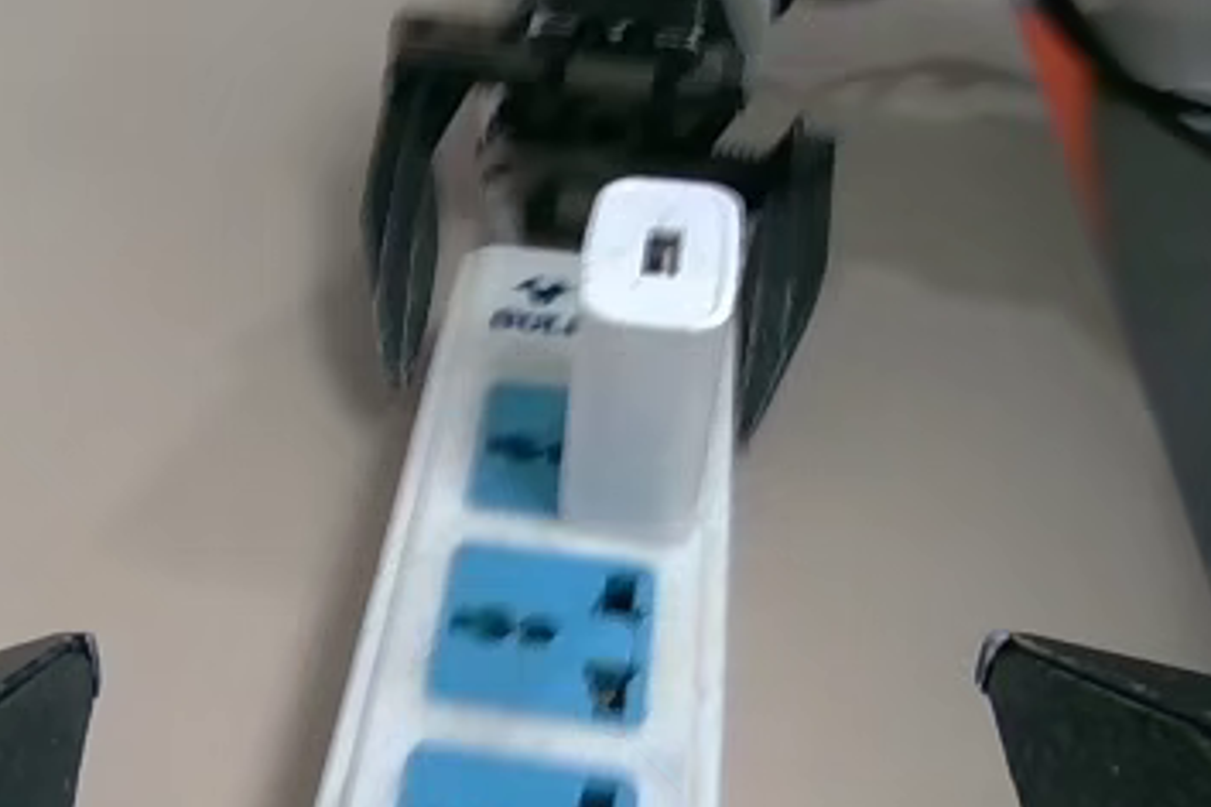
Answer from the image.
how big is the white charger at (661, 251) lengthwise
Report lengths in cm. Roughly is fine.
About 5 cm, I think.
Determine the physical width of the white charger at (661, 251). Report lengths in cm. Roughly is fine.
My estimate is 2 cm.
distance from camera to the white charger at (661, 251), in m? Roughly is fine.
I'd estimate 0.20 m.
